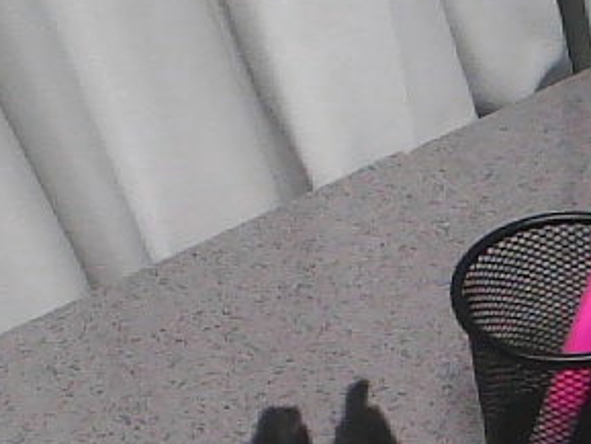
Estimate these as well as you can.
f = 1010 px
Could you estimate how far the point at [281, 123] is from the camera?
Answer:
63.4 cm
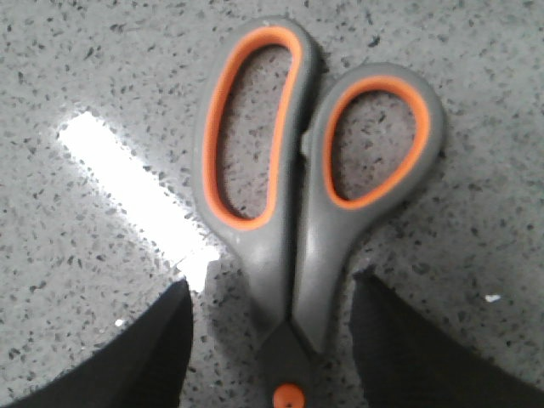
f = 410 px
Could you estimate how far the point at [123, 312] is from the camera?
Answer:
14.1 cm
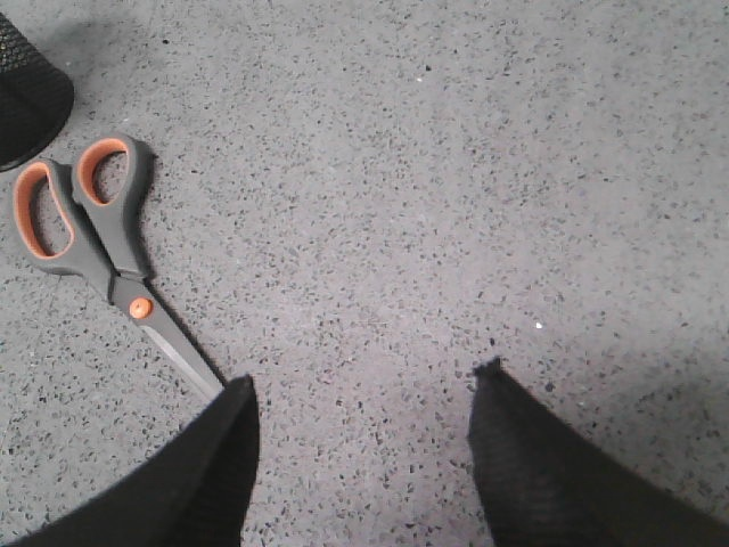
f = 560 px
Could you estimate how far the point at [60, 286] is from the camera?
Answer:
28.7 cm
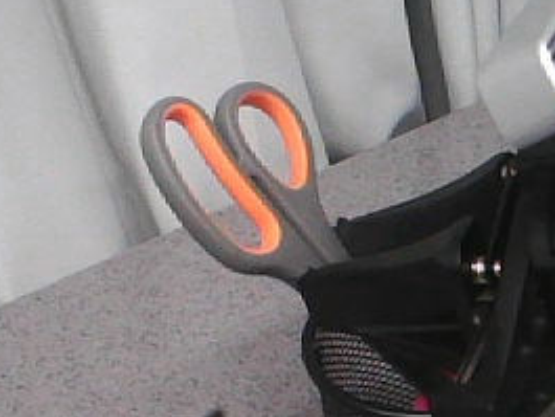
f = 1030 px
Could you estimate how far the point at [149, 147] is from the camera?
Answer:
36.4 cm
